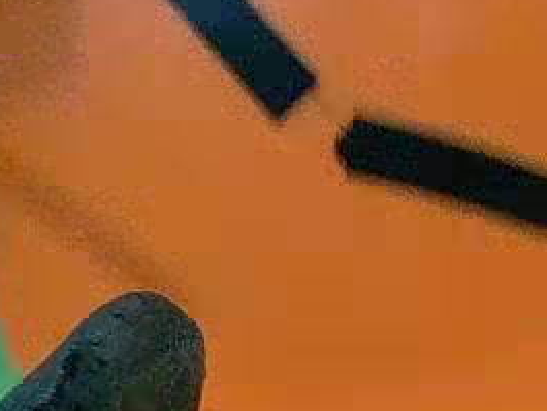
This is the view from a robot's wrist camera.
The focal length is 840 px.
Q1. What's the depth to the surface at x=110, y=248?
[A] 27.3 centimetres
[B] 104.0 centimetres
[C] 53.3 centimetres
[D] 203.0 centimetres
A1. [A] 27.3 centimetres

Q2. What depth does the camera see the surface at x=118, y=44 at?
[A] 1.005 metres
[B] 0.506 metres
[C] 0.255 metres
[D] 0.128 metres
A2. [C] 0.255 metres

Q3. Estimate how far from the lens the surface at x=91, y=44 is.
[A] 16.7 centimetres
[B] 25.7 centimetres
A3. [B] 25.7 centimetres

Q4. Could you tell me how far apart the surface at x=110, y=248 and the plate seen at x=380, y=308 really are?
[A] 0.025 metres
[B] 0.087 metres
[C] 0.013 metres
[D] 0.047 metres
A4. [B] 0.087 metres

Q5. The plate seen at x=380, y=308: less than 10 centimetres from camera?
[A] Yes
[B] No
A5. [B] No

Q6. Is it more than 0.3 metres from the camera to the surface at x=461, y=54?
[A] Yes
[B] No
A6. [B] No

